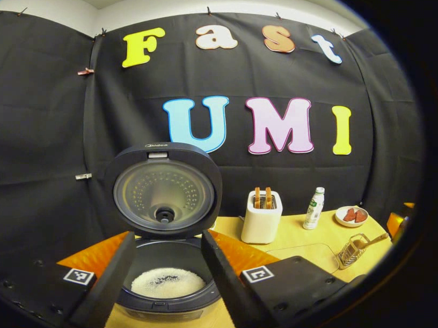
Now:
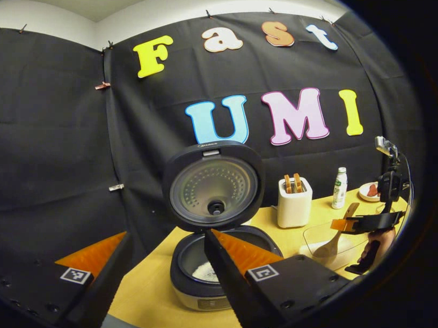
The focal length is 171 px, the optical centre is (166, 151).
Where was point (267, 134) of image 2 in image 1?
[245, 141]
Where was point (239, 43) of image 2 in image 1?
[234, 43]
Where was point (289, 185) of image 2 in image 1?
[258, 198]
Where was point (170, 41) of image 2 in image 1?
[162, 33]
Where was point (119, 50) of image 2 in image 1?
[110, 38]
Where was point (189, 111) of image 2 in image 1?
[167, 106]
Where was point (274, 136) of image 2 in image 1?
[252, 144]
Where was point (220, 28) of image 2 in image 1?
[217, 26]
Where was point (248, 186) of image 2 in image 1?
[203, 196]
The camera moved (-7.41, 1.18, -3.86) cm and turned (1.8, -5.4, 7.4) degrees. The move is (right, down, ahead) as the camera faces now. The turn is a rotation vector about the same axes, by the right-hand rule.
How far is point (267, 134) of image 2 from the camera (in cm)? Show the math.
In image 1: (245, 141)
Lens distortion: too large to triangulate
Depth ≈ 76.6 cm
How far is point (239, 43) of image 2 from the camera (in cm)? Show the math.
In image 1: (234, 43)
Lens distortion: too large to triangulate
Depth ≈ 74.7 cm
